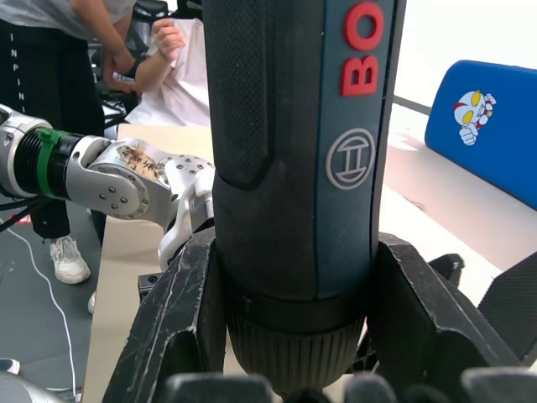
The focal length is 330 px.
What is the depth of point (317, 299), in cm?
6.9
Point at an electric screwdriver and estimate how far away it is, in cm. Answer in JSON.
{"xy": [300, 70], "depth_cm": 5.4}
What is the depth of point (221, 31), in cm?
5.8
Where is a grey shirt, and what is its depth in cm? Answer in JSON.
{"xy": [27, 13], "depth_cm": 93.3}
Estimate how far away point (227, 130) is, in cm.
6.2
